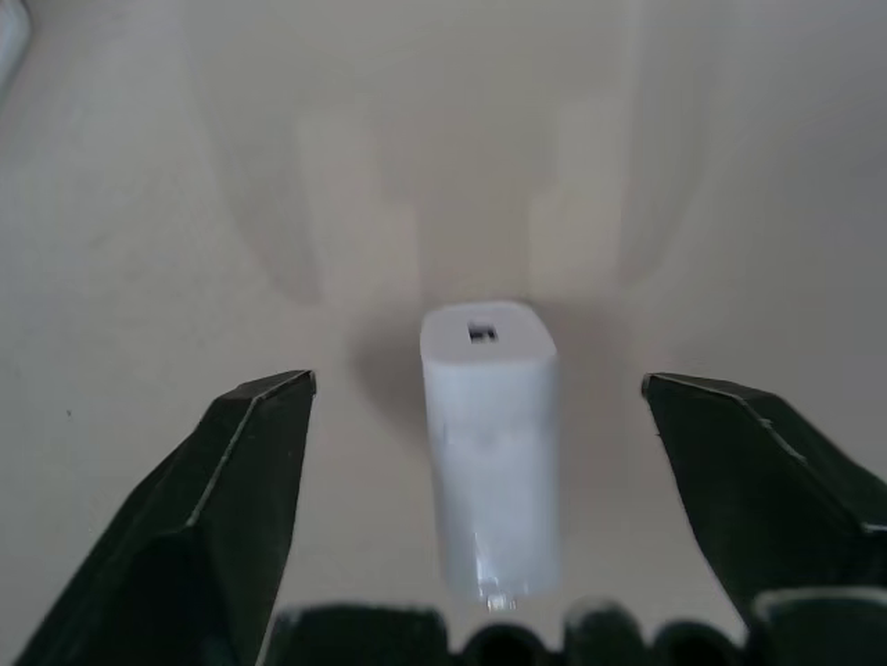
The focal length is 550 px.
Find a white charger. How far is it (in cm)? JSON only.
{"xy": [488, 444], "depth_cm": 9.4}
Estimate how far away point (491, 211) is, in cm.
11.5
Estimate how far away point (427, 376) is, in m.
0.096
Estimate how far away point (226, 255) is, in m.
0.116
